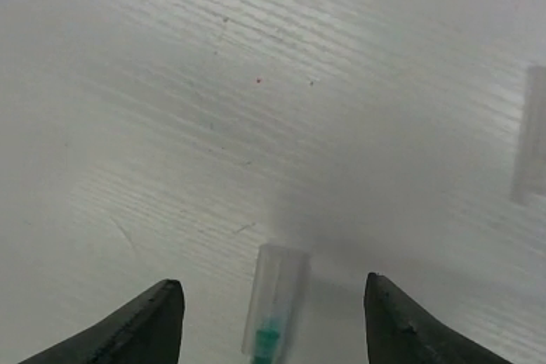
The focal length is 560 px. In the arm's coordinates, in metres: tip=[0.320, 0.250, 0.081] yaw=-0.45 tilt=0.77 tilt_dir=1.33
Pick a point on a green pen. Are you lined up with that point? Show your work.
Green pen: at (281, 270)
Going straight down, the gripper lands at: (305, 254)
Error right in the picture ≈ -0.009 m
Error up in the picture ≈ -0.006 m
Picture right, in the arm's axes = (cos(yaw), sin(yaw)) = (cos(-0.45), sin(-0.45)) = (0.900, -0.435)
Picture up, in the arm's axes = (-sin(yaw), cos(yaw)) = (0.435, 0.900)
Move = error right × picture right + error up × picture up = -0.009 × (0.900, -0.435) + (-0.006) × (0.435, 0.900) = (-0.011, -0.001) m
Goal = tip + move = (0.320, 0.250) + (-0.011, -0.001) = (0.309, 0.249) m
Length of the move = √((-0.011)² + (-0.001)²) = 0.011 m
Lined up (within 0.02 m)? 0.011 < 0.02, so yes
